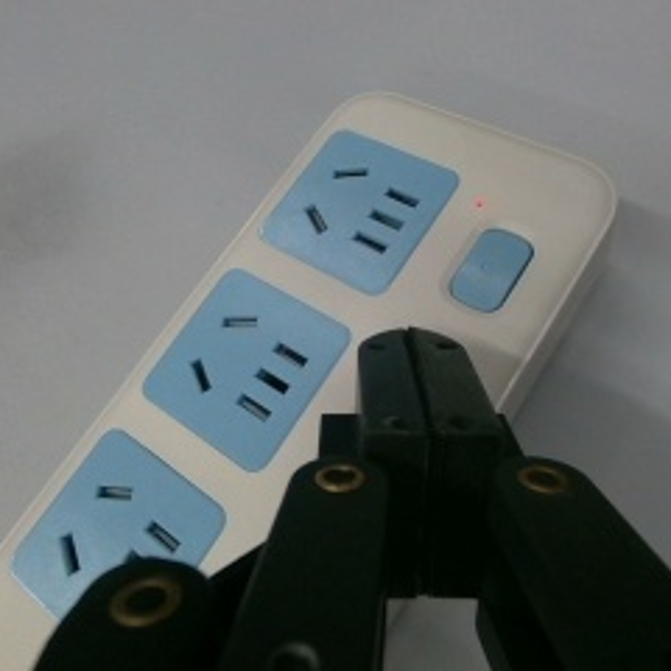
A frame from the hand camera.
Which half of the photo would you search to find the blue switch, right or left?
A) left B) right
B
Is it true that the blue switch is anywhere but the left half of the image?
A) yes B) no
A
